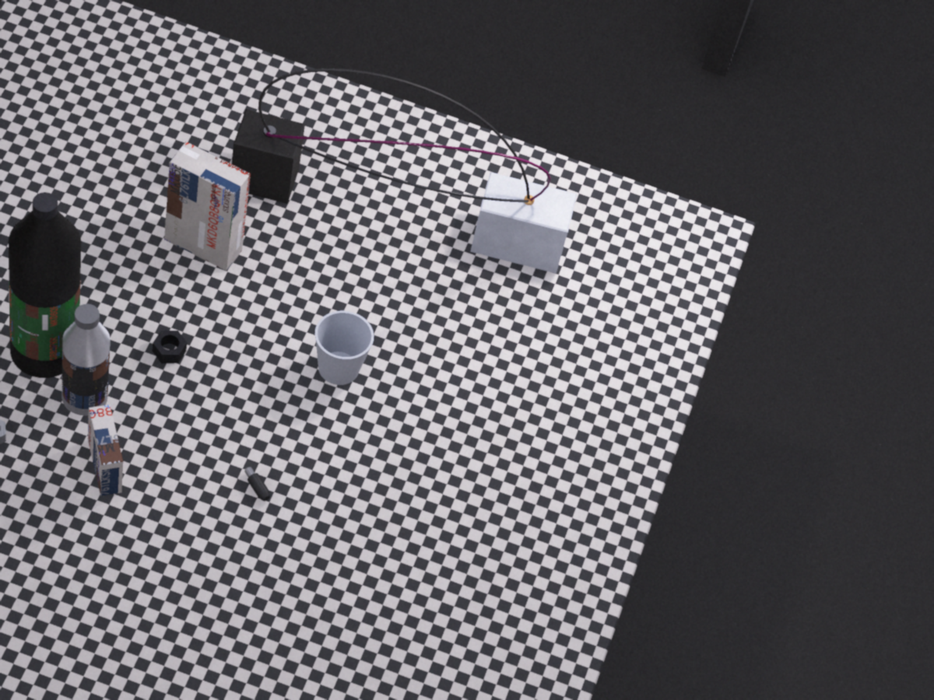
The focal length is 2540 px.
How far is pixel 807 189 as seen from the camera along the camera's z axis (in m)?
4.443

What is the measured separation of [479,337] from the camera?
339.9 centimetres

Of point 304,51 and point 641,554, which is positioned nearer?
point 641,554

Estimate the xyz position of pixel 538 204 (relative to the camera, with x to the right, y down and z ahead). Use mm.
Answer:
(96, -195, 3418)

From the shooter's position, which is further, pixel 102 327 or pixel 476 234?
pixel 476 234

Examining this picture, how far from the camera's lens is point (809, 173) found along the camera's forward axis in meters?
4.464

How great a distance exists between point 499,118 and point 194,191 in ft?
4.007

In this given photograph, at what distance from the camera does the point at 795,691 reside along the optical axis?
3.863 meters

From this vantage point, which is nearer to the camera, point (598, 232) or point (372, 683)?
point (372, 683)

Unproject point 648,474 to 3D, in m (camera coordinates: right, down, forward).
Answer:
(0.237, 0.163, 3.309)

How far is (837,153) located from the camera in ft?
14.764

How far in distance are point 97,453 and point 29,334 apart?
0.594 feet

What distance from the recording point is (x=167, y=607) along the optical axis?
10.173 feet

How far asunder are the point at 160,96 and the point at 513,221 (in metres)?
0.547

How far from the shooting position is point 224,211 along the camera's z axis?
10.843ft

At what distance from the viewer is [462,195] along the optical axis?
10.655 ft

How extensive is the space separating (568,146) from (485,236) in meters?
1.011

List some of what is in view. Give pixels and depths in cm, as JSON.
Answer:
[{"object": "bottle", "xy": [85, 362], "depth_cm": 314.4}, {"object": "cup", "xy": [342, 345], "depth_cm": 334.0}]
